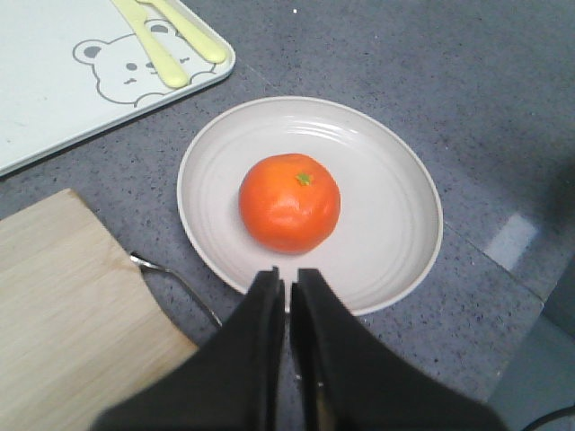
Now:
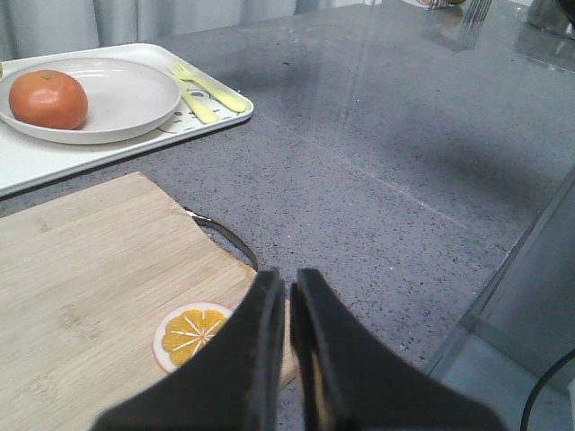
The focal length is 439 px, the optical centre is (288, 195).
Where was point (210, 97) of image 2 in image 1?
[177, 34]
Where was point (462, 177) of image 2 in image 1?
[498, 174]
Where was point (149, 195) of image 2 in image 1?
[83, 234]
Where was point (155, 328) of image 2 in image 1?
out of view
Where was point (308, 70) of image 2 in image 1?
out of view
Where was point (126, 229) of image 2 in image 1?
[46, 300]
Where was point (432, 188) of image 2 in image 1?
[460, 194]
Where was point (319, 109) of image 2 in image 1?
[324, 53]
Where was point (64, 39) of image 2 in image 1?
out of view
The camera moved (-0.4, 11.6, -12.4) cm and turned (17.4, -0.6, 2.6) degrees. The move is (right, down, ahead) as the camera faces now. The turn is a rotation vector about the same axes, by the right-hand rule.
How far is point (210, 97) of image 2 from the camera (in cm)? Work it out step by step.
Match in image 1: (177, 34)
Lens distortion: small
With the camera's turn undone = (177, 34) rotated by (-17.4, 0.6, -2.6) degrees = (184, 179)
Parallax in y = 179 − 97 = 82 px
Pixels from centre = 179 − 195 = -16 px
Depth = (focal length × move down − pixels from centre × move ahead) ÷ parallax = (439 × 11.6 − (-16) × (-12.4)) ÷ 82 = (5092.4 − 198.4) ÷ 82 = 4894 ÷ 82 = 59.7 cm
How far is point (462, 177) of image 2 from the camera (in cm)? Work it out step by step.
Match in image 1: (498, 174)
Lens distortion: small
With the camera's turn undone = (498, 174) rotated by (-17.4, 0.6, -2.6) degrees = (512, 300)
Parallax in y = 300 − 177 = 123 px
Pixels from centre = 300 − 195 = 105 px
Depth = (focal length × move down − pixels from centre × move ahead) ÷ parallax = (439 × 11.6 − 105 × (-12.4)) ÷ 123 = (5092.4 − (-1302)) ÷ 123 = 6394.4 ÷ 123 = 52.0 cm
